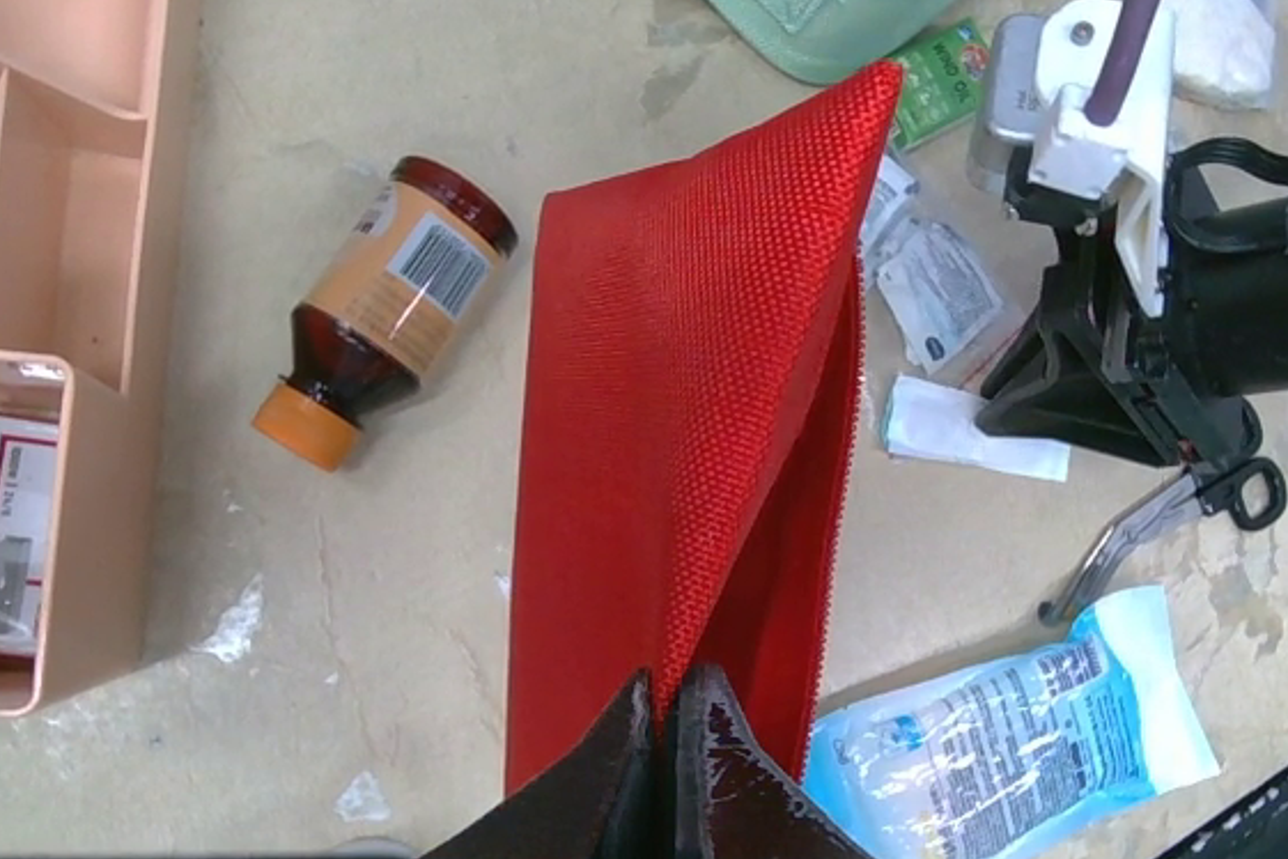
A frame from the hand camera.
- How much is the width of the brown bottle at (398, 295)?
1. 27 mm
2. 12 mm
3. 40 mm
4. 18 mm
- 3
